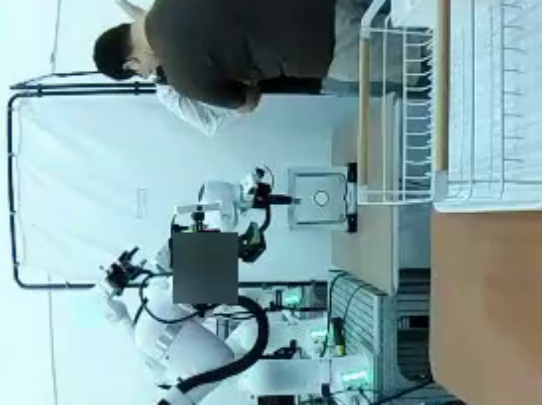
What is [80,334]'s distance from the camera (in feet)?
13.345

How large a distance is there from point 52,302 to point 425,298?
2.651m

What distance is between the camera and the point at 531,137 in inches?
31.82

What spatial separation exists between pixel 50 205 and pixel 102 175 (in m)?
0.347

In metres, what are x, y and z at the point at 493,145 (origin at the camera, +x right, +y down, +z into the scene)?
(0.292, -0.077, 0.919)

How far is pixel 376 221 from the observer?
2.263 metres

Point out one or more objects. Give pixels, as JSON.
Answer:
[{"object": "rack", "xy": [479, 76]}]

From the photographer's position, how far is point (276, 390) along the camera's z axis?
211.9 cm

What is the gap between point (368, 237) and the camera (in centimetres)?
238.0

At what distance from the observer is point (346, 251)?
2740 millimetres

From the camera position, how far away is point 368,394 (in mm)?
2087

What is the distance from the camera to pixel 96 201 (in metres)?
4.011

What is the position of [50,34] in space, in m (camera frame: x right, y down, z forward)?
(-1.373, -1.026, 4.222)
